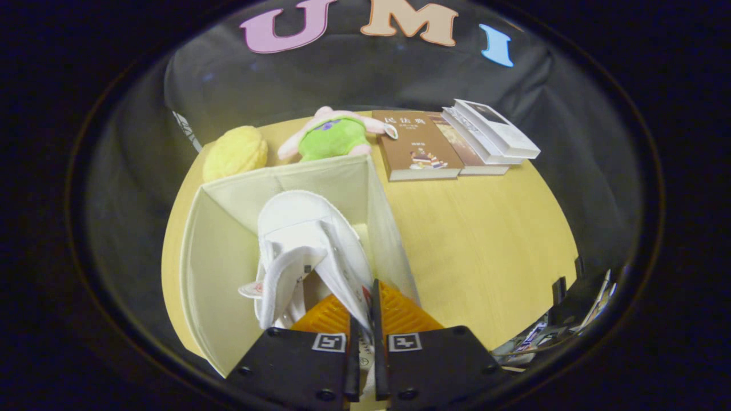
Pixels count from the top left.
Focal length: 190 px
The distance between the camera and pixel (x=515, y=285) comes out to 0.261 meters.
Looking at pixel (x=226, y=179) and pixel (x=337, y=130), what sits nearer the lens is pixel (x=226, y=179).
From where the picture was taken, pixel (x=320, y=336) is about 0.066 meters away.
The distance between the camera and pixel (x=324, y=191) comes out to 0.207 meters.
The distance between the camera and pixel (x=412, y=338) comes out to 0.064 meters.
Measured point to point, pixel (x=412, y=338) and pixel (x=337, y=130) are 0.337 meters apart.
The camera sees pixel (x=438, y=244) at a depth of 0.311 meters.
